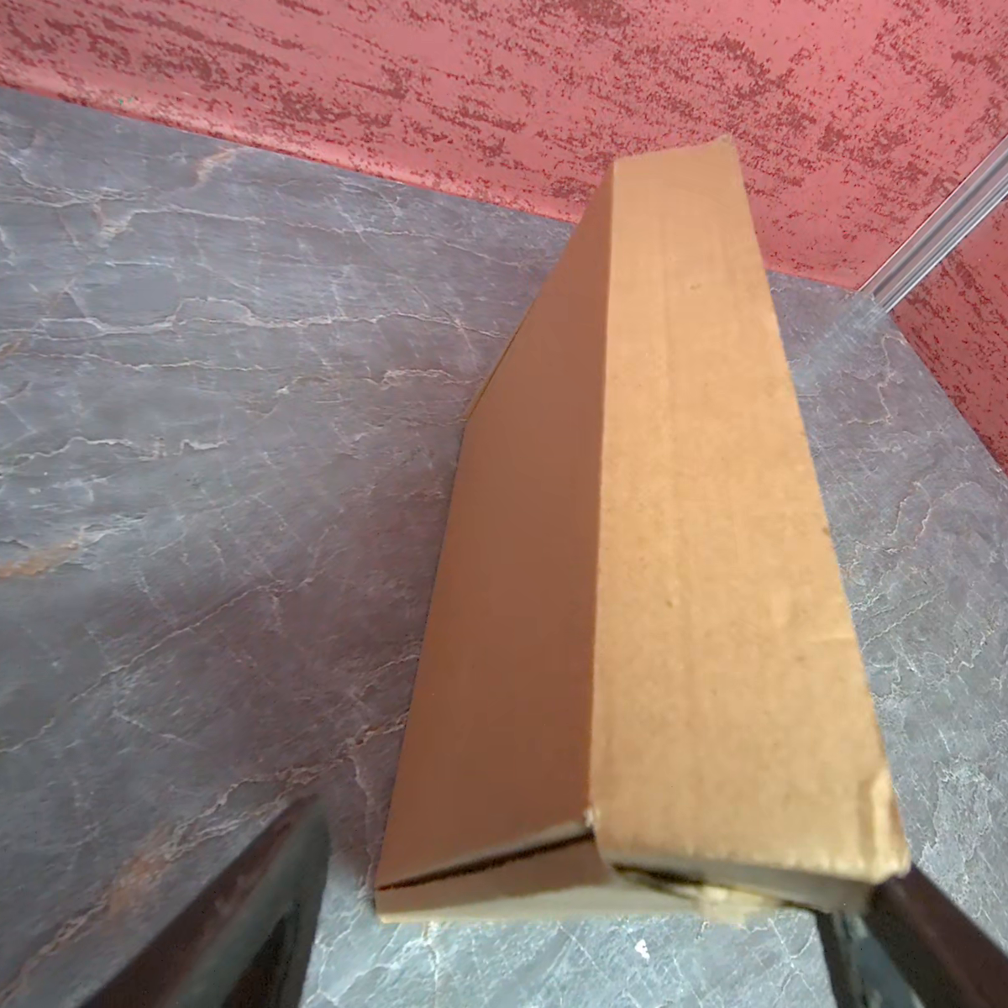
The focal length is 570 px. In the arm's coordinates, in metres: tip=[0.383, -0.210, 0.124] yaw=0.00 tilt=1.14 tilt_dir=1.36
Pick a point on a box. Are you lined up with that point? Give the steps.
Box: at (644, 761)
Spot straight below the gripper: (557, 828)
Error right in the image ≈ 0.003 m
Error up in the image ≈ 0.005 m
Image right, in the arm's axes = (cos(yaw), sin(yaw)) = (cos(0.00), sin(0.00)) = (1.000, 0.000)
Image up, in the arm's axes = (-sin(yaw), cos(yaw)) = (0.000, 1.000)
Move = error right · image right + error up · image up = 0.003 · (1.000, 0.000) + 0.005 · (0.000, 1.000) = (0.003, 0.005) m
New position = tip + move = (0.383, -0.210) + (0.003, 0.005) = (0.386, -0.205) m
Distance to move = √(0.003² + 0.005²) = 0.006 m
Lined up (within 0.02 m)? 0.006 < 0.02, so yes
